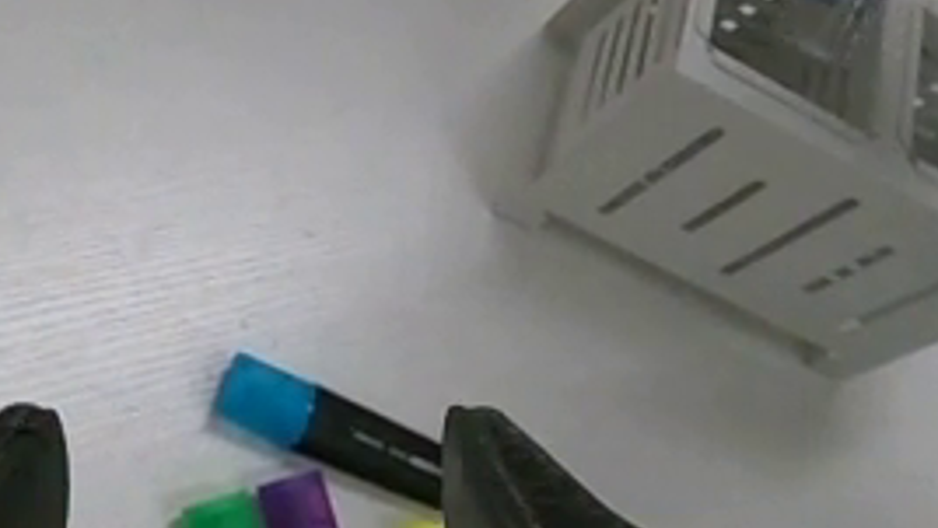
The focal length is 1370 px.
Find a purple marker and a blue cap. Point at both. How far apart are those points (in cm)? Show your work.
Purple marker: at (299, 508), depth ≈ 49.2 cm
Blue cap: at (260, 400), depth ≈ 50.2 cm
Gap across the image ≈ 4.1 cm
Depth gap = 50.2 − 49.2 = 1.0 cm
Total distance = √(gap across the image² + depth gap²) = √(4.1² + 1.0²) = 4.2 cm
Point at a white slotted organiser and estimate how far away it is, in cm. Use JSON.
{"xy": [873, 208], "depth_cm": 51.2}
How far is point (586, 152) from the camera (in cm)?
53.5
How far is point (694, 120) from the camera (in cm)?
49.7
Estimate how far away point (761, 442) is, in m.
0.599
